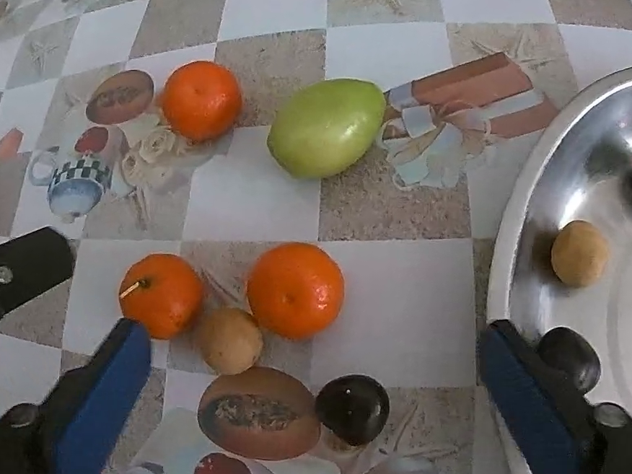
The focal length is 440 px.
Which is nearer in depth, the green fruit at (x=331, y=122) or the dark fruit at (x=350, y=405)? The dark fruit is the nearer one.
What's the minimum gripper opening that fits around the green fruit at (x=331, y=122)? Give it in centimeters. roughly 5.2 cm
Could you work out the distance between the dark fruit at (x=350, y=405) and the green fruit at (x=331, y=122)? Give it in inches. roughly 4.3 in
